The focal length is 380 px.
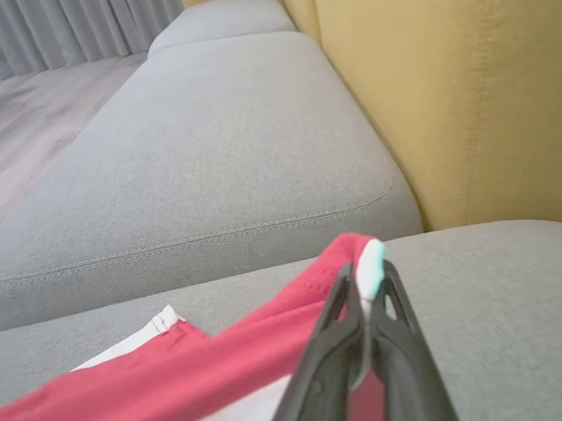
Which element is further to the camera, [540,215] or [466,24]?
[540,215]

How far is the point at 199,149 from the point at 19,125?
2.02 m

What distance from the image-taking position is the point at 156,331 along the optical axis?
0.959ft

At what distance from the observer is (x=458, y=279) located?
0.899 ft

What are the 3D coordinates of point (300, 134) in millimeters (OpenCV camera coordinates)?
(30, -114, 581)

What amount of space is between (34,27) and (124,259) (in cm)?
343.9

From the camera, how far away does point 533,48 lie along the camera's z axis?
314 mm

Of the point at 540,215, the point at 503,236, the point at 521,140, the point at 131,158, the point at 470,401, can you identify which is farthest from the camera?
the point at 131,158

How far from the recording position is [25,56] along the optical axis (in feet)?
10.80

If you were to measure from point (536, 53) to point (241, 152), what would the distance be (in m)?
0.38

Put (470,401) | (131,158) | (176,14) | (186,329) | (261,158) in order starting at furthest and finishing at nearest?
1. (176,14)
2. (131,158)
3. (261,158)
4. (186,329)
5. (470,401)

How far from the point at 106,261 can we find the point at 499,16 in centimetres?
47.4

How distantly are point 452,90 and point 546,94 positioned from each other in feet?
0.30

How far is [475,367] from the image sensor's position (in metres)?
0.20

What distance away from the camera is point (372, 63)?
63.9cm

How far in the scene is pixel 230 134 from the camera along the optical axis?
0.61 m

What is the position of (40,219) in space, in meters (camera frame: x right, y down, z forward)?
(-0.289, 0.013, 0.528)

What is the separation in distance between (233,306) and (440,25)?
1.112ft

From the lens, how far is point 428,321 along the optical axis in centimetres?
24.3

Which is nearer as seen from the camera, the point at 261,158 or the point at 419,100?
the point at 419,100

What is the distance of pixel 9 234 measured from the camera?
53.0 cm

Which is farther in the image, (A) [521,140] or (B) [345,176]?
(B) [345,176]

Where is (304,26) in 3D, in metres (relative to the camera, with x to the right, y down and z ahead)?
(0.094, -0.687, 1.477)
